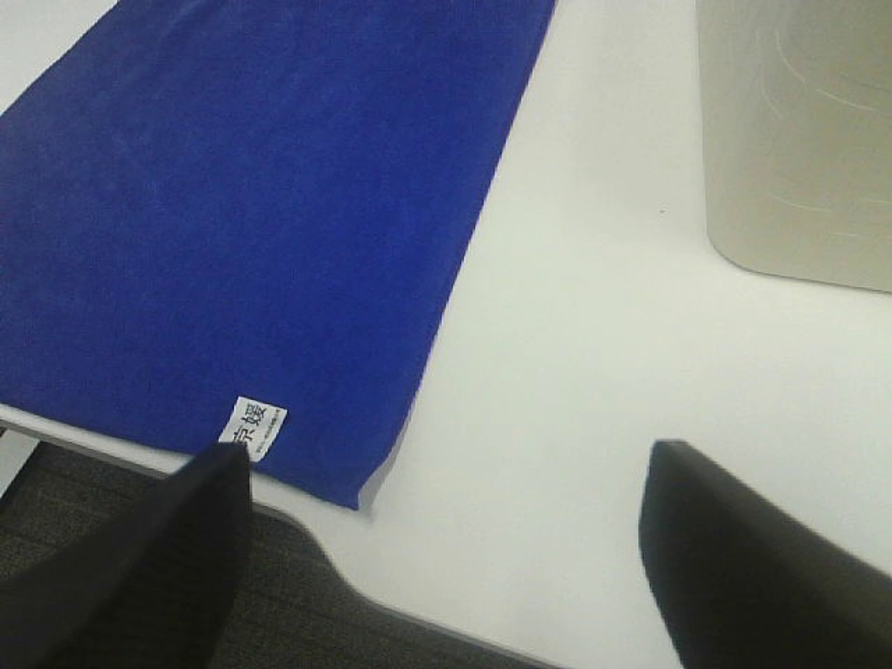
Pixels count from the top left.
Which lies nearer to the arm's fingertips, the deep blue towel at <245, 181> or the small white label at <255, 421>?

The small white label.

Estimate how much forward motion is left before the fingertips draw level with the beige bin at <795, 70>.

235 mm.

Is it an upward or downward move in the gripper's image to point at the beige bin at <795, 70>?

Up.

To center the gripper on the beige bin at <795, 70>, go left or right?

Right.

